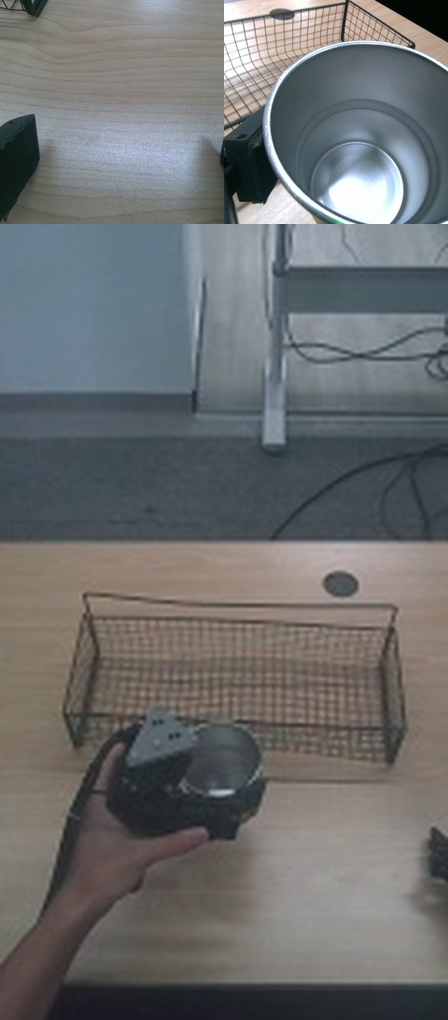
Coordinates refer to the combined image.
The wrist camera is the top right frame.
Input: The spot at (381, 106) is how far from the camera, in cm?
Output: Somewhere near 10.3 cm.
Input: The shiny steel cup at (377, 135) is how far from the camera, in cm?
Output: I'd estimate 11.3 cm.
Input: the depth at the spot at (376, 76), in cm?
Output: About 9.5 cm.
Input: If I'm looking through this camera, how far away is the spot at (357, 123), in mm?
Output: 111 mm.
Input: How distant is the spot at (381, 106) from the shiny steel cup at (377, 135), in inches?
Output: 0.8 in
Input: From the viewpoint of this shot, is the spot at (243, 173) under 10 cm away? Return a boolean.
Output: true
